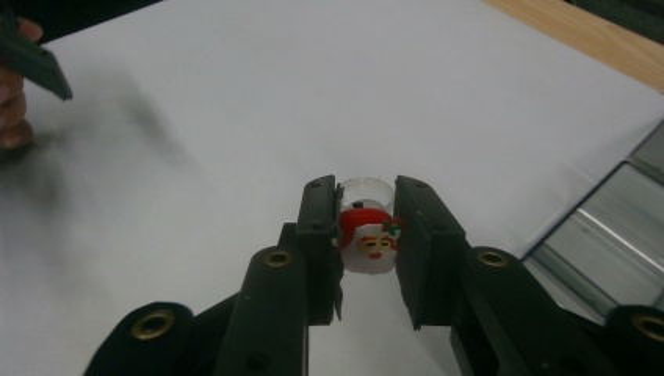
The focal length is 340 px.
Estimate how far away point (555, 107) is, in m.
0.26
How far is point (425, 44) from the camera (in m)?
0.31
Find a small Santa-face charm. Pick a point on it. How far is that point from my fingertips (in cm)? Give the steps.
Where the fingertips would meet: pixel (358, 207), depth ~ 11.2 cm
Small Santa-face charm: pixel (370, 227), depth ~ 8.3 cm
Ahead = object depth - fingertip depth = 8.3 - 11.2 = -2.9 cm
Right of the fingertips ~ 0.1 cm
Down from the fingertips ~ 0.3 cm
Total distance = sqrt(ahead**2 + right**2 + down**2) = sqrt((-2.9)**2 + 0.1**2 + 0.3**2) = 2.9 cm
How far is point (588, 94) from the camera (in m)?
0.27
